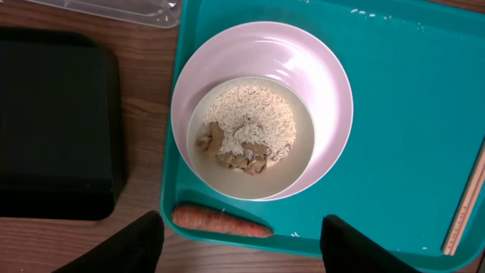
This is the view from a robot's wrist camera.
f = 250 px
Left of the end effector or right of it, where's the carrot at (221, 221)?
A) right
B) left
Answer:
B
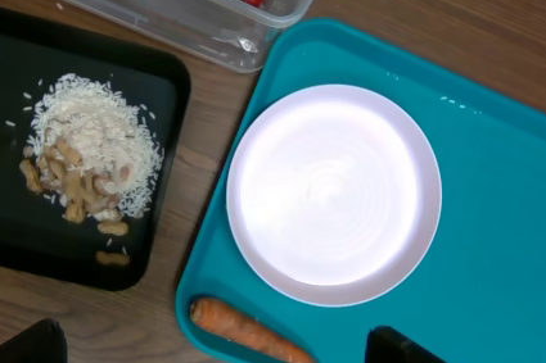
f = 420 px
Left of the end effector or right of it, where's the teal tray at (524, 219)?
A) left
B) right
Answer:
B
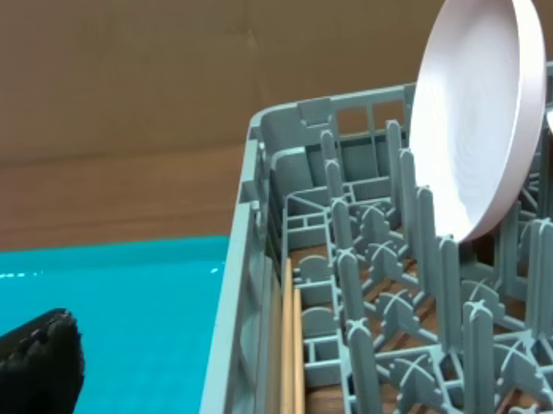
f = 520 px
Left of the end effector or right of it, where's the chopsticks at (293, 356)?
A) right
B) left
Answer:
B
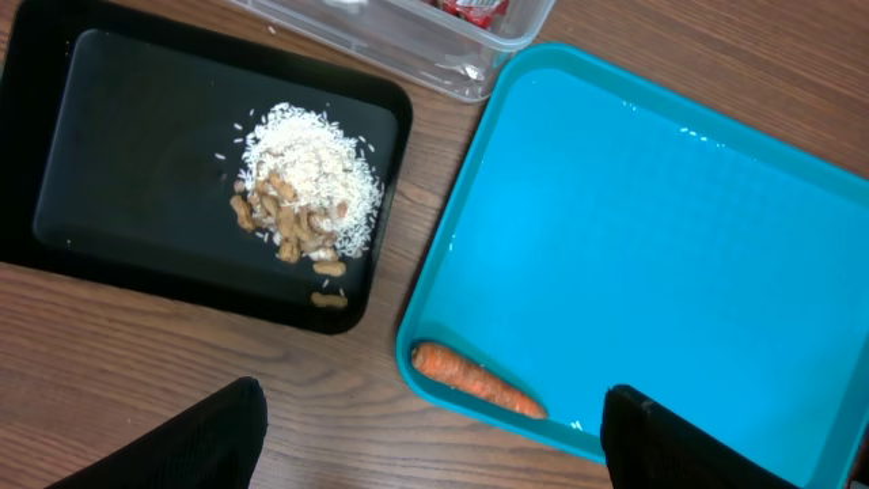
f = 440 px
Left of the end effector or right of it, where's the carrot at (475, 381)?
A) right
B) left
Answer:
A
